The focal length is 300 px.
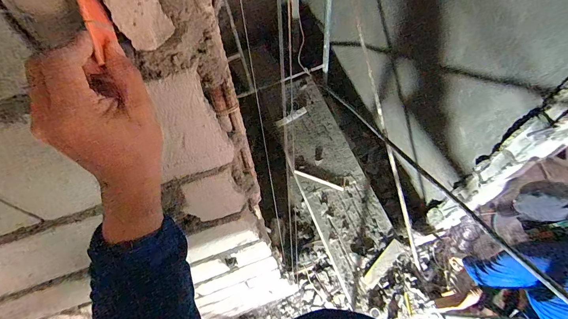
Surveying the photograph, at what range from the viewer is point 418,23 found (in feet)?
4.772

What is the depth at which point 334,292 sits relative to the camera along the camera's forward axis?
2.032 meters

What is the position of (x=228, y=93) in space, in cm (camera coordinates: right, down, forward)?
(-7.5, -8.9, 41.4)

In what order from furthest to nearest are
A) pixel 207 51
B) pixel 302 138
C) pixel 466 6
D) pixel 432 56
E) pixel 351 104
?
pixel 351 104 → pixel 302 138 → pixel 432 56 → pixel 466 6 → pixel 207 51

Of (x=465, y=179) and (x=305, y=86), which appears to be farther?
(x=305, y=86)

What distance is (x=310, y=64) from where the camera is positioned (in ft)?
7.580

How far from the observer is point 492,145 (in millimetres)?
1262

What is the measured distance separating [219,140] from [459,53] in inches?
51.08

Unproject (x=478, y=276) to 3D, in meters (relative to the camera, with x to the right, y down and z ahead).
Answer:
(0.828, 0.496, 1.293)

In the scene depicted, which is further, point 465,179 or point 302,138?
point 302,138

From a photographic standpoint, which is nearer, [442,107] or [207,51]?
[207,51]

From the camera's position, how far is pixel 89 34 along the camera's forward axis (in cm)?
22.2

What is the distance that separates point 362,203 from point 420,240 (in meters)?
0.558

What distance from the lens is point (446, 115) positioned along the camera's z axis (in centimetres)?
148.9

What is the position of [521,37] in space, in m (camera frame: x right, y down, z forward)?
(0.805, -0.413, 1.031)

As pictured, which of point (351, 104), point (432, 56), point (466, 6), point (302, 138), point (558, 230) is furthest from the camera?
point (351, 104)

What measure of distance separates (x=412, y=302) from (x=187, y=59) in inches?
66.26

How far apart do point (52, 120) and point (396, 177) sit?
1.523m

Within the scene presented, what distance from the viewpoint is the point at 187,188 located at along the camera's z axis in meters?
0.511

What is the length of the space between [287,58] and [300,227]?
1.206m

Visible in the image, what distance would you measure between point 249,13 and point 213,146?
1853 millimetres

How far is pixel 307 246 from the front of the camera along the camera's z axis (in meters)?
2.139

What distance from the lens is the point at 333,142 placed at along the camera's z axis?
2007mm
